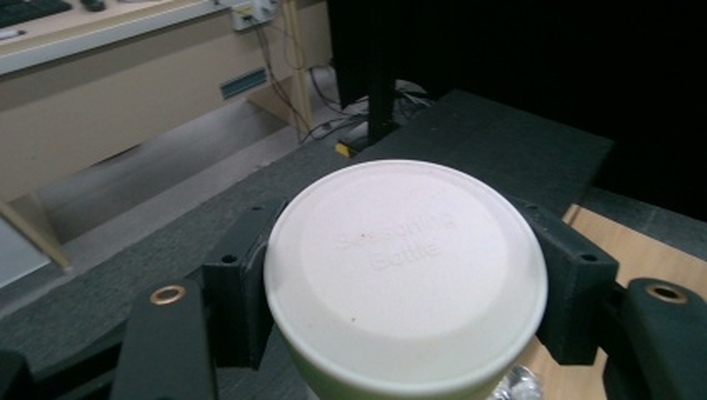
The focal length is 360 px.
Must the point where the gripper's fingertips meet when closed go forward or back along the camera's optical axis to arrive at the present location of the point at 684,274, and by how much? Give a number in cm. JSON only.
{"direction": "forward", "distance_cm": 43.4}

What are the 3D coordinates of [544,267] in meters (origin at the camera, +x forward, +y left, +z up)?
(0.074, -0.039, -0.014)

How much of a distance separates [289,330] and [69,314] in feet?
5.409

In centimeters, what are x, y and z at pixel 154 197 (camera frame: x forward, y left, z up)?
(171.8, 94.9, 1.8)

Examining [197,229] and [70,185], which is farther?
[70,185]

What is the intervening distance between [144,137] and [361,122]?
3.638 feet

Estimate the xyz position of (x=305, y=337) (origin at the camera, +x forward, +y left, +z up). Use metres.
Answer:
(0.065, 0.009, -0.024)

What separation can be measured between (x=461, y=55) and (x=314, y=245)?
1.343 metres

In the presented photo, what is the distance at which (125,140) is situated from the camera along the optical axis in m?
1.381

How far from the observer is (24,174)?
47.72 inches

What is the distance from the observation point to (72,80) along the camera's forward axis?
116.2cm

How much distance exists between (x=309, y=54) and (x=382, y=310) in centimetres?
178.2

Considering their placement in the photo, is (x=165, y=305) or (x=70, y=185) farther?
(x=70, y=185)

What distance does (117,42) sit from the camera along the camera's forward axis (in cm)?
118.7

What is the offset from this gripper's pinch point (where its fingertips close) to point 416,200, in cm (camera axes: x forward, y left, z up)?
(-2.5, -0.6, 0.8)

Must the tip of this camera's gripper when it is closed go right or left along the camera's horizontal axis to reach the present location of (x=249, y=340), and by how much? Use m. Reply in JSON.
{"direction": "left", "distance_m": 0.031}

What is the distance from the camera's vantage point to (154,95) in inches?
53.57

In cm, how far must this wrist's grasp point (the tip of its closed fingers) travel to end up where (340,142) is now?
189.9

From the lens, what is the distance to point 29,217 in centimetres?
133.5

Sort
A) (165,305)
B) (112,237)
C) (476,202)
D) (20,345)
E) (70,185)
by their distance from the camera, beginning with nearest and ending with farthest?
(165,305) < (476,202) < (20,345) < (112,237) < (70,185)

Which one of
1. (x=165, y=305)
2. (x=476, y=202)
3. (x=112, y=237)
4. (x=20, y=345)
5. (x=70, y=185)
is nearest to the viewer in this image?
(x=165, y=305)

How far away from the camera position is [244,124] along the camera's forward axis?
2.144 meters

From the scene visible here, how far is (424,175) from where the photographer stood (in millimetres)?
96

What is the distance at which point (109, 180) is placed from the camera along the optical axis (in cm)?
182.6

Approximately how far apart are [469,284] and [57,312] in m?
1.699

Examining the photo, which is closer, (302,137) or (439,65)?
(439,65)

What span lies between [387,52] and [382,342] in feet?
4.808
